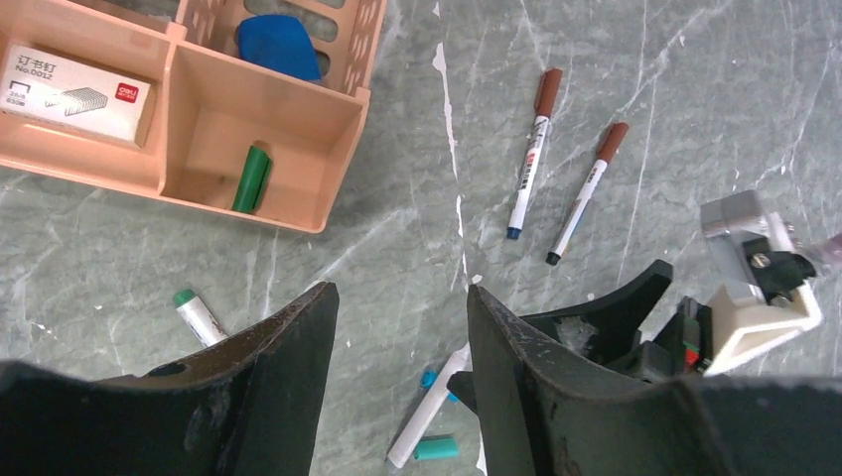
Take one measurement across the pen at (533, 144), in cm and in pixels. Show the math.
Real size ≈ 14.0 cm
Edges: (510, 238), (553, 68)
Apparent size = √((553 − 510)² + (238 − 68)²) = 175 px
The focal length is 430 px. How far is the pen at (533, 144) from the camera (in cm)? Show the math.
Distance = focal length × real size / apparent size = 430 × 14.0 / 175 = 34.4 cm
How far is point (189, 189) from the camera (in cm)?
25.0
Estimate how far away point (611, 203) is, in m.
0.37
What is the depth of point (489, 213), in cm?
32.8
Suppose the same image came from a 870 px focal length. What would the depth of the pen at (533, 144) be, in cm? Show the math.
Distance = focal length × real size / apparent size = 870 × 14.0 / 175 = 69.6 cm
